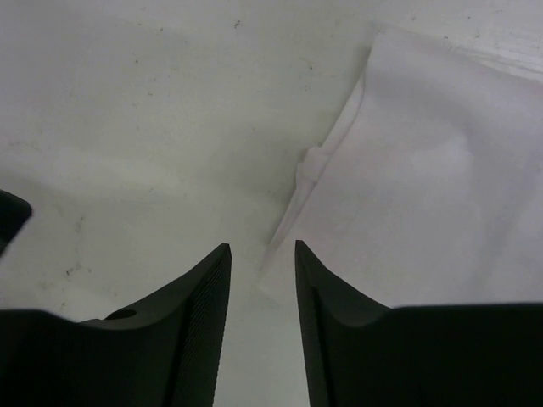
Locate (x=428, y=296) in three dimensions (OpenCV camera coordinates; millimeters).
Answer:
(92, 53, 195)

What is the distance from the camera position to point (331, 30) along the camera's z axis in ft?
0.612

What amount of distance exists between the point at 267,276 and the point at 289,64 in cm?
13.6

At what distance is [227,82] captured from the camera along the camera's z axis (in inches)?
8.36

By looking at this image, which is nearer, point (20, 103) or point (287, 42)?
point (287, 42)

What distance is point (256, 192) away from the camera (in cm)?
21.9

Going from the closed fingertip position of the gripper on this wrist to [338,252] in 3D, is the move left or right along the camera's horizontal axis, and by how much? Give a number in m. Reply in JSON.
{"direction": "right", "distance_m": 0.046}

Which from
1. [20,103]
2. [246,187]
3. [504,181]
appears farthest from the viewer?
[20,103]

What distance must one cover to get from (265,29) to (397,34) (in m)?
0.075

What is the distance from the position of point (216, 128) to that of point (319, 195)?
81 mm

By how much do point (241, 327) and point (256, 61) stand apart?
0.182 m

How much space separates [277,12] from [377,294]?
0.590ft

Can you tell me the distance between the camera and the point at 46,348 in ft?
0.121

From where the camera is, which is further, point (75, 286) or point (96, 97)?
point (75, 286)

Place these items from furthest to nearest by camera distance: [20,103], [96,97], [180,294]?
1. [20,103]
2. [96,97]
3. [180,294]

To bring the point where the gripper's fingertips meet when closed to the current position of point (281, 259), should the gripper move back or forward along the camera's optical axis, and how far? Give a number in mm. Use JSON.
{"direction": "forward", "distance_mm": 72}

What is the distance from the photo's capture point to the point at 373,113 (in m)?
0.187

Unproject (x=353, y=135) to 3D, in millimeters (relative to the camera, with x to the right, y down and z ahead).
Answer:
(46, -41, 193)

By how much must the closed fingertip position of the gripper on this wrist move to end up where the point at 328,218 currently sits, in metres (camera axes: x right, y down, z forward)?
(0.039, -0.012, 0.057)

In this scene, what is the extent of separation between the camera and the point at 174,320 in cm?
7.1

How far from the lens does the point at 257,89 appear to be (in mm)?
207

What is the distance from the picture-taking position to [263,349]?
9.43 inches

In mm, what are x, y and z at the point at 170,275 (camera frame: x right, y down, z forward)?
(-79, 53, 256)

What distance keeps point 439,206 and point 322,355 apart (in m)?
0.144

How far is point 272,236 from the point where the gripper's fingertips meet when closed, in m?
0.072

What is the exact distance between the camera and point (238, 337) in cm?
24.4
